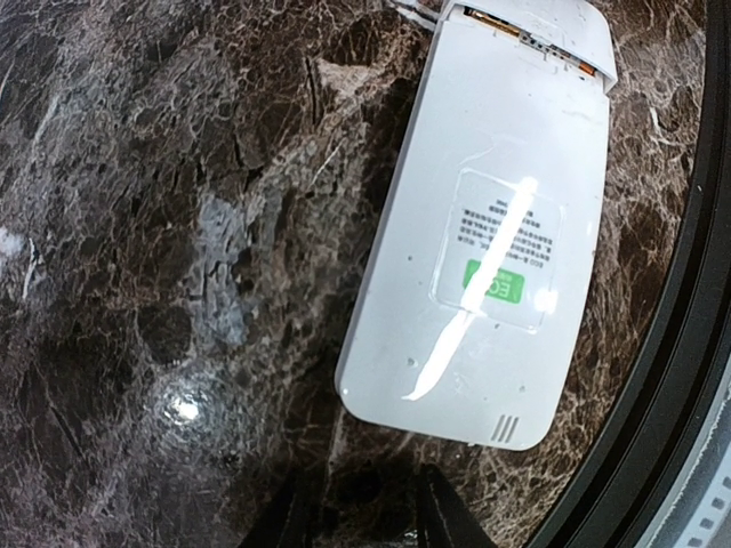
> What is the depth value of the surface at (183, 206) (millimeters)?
95
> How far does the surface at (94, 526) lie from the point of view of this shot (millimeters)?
88
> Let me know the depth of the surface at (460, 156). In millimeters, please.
84
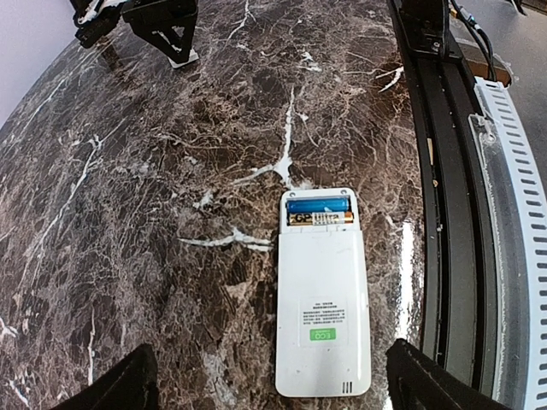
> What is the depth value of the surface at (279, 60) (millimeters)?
309
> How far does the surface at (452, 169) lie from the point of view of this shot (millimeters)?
207
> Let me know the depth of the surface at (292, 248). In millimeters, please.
184
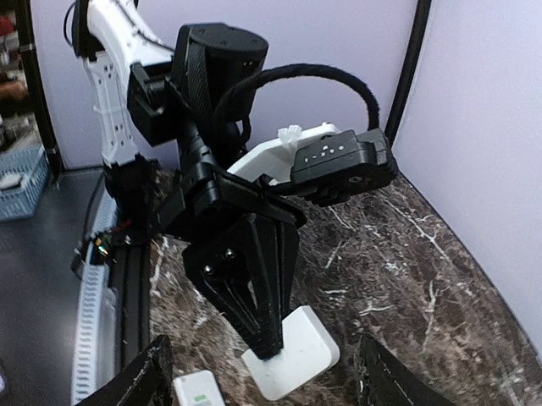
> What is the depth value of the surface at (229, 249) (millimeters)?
164
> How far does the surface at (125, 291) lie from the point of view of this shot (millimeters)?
446
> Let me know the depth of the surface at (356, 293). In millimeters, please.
484
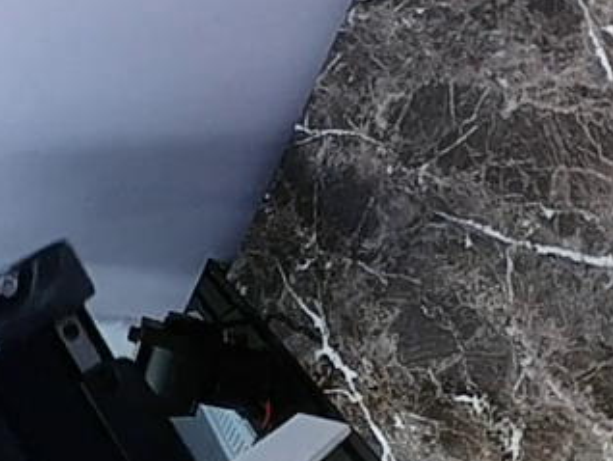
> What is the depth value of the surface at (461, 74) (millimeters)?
538
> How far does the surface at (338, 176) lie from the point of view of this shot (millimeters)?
640
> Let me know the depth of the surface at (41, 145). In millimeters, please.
650
